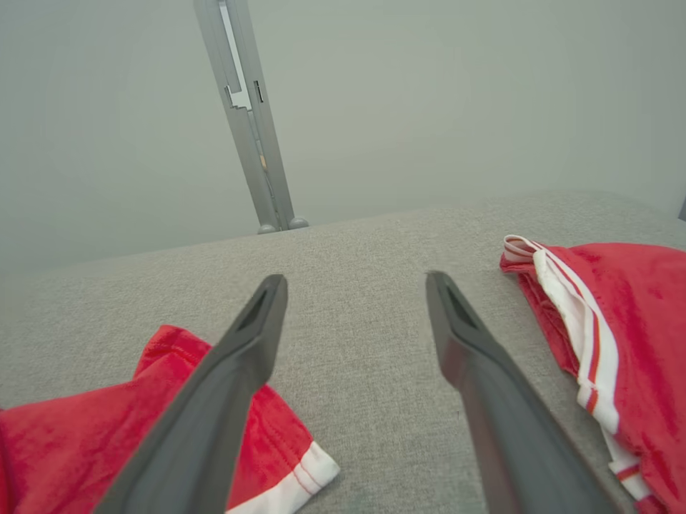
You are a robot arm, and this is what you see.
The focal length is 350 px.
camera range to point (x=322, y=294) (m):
0.29
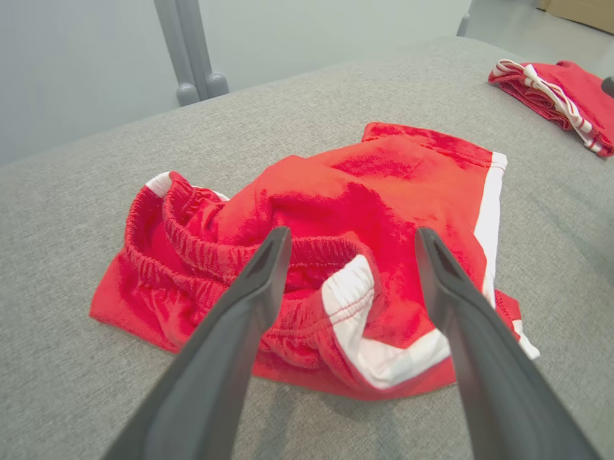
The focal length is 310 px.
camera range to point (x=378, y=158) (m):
0.24
